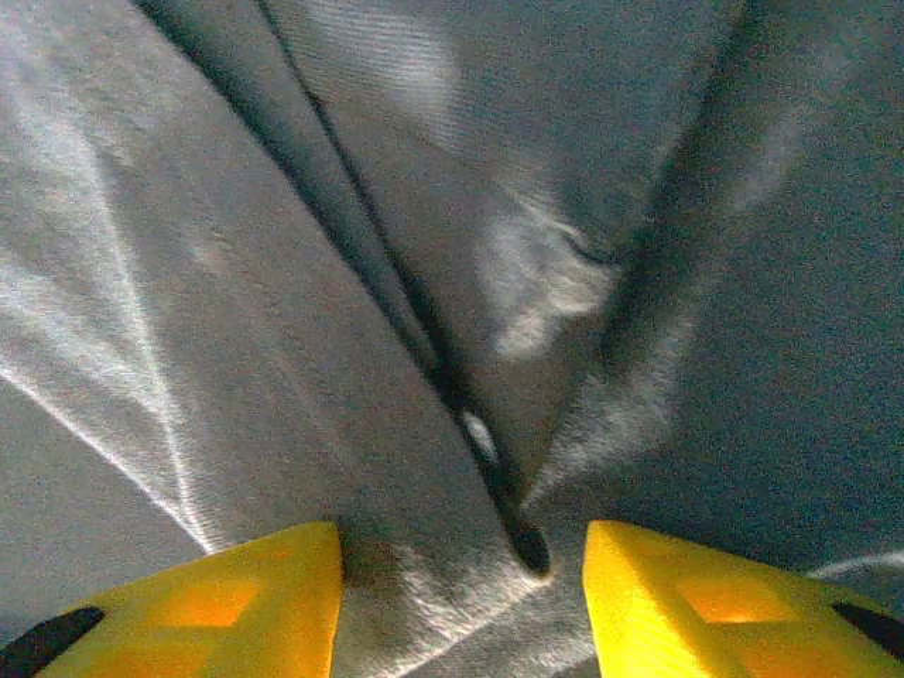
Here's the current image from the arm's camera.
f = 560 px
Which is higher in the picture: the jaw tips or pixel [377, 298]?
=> pixel [377, 298]
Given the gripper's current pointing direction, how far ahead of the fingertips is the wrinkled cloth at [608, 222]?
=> 0.7 centimeters
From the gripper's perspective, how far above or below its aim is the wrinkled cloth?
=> 5.4 centimeters up
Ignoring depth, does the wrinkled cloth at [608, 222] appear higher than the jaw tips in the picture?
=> yes
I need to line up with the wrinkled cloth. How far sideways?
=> 2.0 centimeters to the right
